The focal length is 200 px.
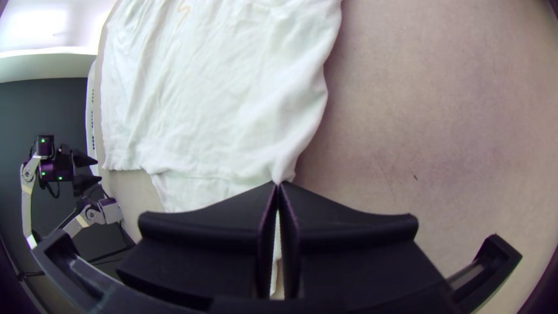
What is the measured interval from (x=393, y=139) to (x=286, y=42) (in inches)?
3.56

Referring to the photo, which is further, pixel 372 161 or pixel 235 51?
pixel 235 51

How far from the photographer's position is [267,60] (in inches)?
5.29

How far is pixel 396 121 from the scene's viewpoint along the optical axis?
9.9 cm

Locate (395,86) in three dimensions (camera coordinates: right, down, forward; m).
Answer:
(0.065, -0.026, 0.097)

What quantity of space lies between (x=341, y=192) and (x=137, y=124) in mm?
278

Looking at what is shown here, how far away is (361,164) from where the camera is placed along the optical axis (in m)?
0.111

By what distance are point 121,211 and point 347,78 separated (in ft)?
2.061

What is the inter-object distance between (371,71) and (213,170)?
0.145 metres

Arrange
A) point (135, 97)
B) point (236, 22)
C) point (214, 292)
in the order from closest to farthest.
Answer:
point (214, 292)
point (236, 22)
point (135, 97)

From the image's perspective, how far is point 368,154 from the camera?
0.108 meters

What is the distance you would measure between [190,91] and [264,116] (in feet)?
0.300

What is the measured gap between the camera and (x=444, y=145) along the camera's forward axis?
0.279ft

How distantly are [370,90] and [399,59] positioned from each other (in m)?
0.027

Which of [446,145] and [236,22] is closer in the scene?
[446,145]

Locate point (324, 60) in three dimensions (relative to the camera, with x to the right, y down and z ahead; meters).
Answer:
(0.026, -0.043, 0.111)

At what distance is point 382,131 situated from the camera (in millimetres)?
103

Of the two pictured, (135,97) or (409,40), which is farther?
(135,97)

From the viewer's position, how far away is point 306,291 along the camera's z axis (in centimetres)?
2.8

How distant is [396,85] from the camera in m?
0.097

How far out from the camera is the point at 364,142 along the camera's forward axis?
109mm

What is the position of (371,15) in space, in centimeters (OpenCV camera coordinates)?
(5.6, -7.2, 9.7)

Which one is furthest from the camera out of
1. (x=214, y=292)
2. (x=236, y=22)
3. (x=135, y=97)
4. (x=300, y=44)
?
(x=135, y=97)
